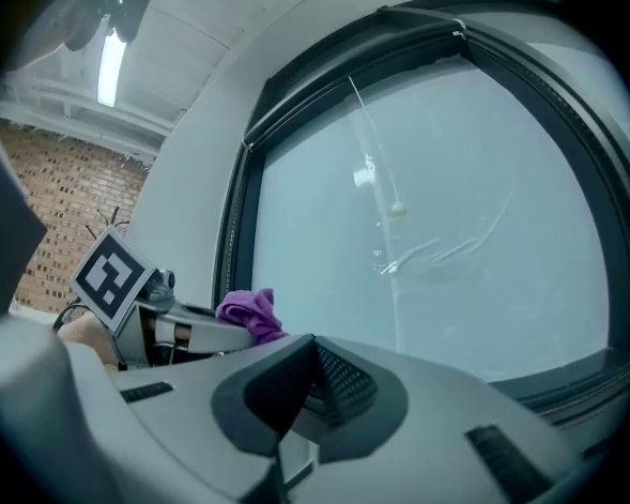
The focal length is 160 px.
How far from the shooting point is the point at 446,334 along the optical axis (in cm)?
17.4

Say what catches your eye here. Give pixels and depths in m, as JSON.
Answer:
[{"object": "cloth", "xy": [250, 312], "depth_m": 0.154}]

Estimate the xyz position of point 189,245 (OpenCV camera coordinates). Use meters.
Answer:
(-0.383, -0.022, 0.420)

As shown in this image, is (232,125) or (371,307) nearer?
(371,307)

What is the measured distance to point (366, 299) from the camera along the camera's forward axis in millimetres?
259

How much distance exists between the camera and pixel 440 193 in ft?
0.72

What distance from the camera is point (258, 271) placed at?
0.46 m

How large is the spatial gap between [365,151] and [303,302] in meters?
0.36

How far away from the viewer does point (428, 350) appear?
7.15 inches

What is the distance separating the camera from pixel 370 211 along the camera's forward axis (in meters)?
0.29

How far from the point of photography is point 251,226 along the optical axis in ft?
1.66

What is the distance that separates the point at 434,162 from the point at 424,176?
3.6 cm

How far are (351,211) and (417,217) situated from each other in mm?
126

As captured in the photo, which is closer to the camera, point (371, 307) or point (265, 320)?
point (265, 320)

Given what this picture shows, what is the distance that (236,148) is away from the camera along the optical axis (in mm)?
586

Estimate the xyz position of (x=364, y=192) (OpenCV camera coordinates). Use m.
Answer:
(0.099, -0.120, 0.308)

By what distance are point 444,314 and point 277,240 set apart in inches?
15.68

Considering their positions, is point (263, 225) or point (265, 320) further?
point (263, 225)
